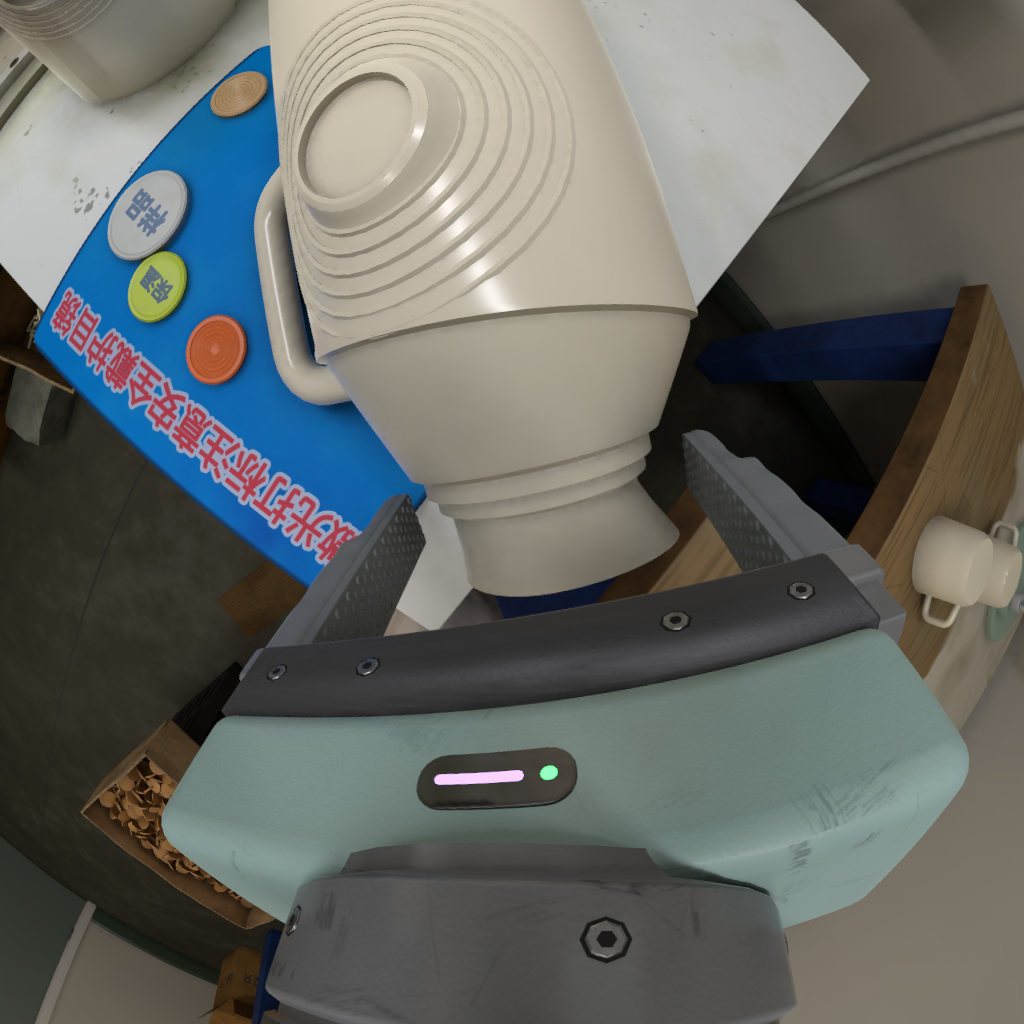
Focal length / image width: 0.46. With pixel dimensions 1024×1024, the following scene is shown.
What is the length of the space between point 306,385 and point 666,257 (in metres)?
0.155

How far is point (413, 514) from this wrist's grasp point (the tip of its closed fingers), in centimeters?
5.6

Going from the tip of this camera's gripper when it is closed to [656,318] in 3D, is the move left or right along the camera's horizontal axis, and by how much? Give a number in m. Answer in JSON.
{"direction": "right", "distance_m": 0.024}

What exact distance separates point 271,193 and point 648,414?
198 mm

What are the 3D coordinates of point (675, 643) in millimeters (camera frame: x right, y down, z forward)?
(23, 18, 61)

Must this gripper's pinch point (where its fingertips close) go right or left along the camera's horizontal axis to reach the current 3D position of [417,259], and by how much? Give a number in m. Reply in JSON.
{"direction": "left", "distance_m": 0.036}

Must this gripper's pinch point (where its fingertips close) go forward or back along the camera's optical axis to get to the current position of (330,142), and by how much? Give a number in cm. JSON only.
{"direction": "back", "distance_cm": 9.5}

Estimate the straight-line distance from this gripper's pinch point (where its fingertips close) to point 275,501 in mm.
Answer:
139

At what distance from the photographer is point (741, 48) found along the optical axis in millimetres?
203

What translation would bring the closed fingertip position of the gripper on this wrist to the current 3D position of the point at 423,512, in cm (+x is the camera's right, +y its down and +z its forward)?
(-6.0, 0.9, 5.3)

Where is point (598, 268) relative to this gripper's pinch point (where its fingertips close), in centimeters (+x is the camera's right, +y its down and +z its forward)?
(0.6, -4.8, -8.7)

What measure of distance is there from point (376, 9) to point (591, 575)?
0.187 meters

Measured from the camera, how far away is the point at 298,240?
118 millimetres

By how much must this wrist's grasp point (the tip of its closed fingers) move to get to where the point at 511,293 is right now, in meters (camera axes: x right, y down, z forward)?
(-0.014, -0.039, -0.089)

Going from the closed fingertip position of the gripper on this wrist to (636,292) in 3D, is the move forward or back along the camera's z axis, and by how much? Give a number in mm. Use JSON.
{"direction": "back", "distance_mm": 82}

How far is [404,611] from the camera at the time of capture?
247 millimetres

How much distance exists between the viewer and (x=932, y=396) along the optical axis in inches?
14.67

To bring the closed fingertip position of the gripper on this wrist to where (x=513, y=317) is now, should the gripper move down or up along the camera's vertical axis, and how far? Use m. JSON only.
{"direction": "up", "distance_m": 0.035}

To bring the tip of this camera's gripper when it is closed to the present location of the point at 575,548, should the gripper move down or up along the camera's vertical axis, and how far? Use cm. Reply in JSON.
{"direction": "down", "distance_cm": 2.0}

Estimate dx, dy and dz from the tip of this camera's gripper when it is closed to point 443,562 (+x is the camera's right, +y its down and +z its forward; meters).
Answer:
(-0.050, 0.035, 0.060)
